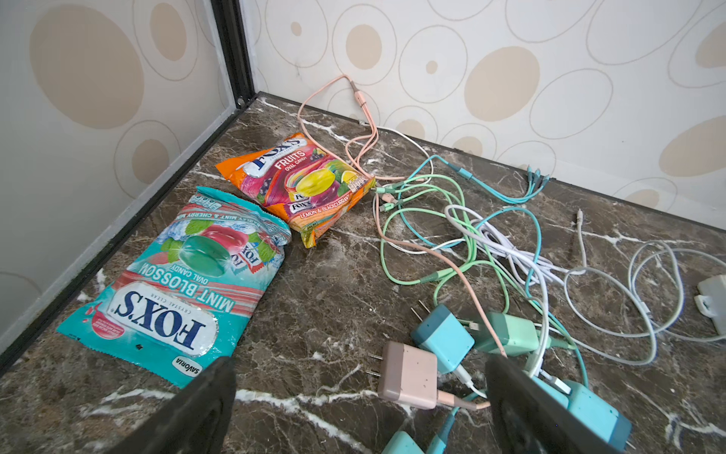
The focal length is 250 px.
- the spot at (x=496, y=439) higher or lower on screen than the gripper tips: Lower
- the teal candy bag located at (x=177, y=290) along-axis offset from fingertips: 0.12 m
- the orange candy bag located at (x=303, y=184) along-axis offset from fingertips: 0.24 m
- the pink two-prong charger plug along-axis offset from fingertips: 0.08 m
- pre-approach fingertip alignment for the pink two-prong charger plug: Right: 0.04 m / down: 0.11 m
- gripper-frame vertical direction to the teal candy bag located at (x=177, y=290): Down
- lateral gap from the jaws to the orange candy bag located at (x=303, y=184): Left: 0.07 m
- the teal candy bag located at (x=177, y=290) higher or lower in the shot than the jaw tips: Higher
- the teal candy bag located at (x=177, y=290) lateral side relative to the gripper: Left
